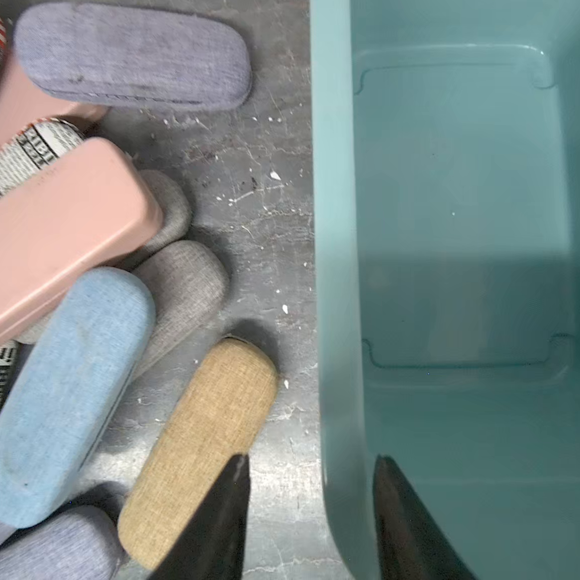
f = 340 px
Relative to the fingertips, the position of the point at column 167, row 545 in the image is lower.
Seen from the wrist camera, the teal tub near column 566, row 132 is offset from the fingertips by 20 cm right.
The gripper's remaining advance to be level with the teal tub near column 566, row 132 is 23 cm.
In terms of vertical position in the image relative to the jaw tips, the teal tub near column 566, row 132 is further up.
